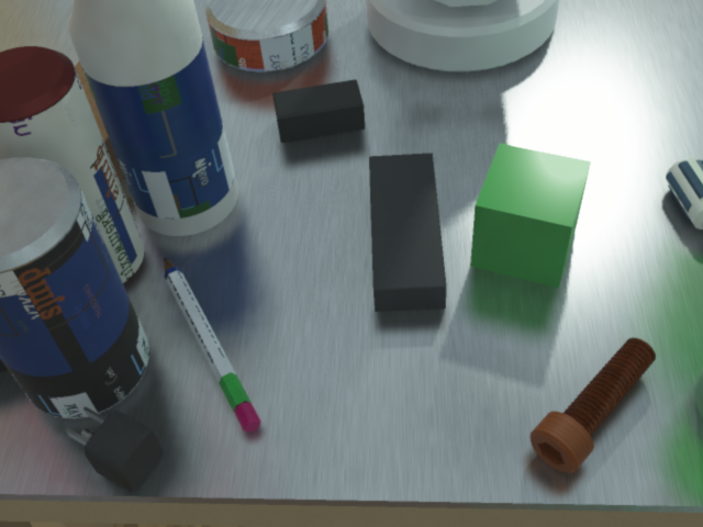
The distance from the camera to the block @ (x=319, y=111) comes out to 0.513 meters.
From the viewpoint of this photo, the can @ (x=267, y=32) is 0.549 meters away.
The distance between the lens and the spot at (x=693, y=160) is 0.466 meters.
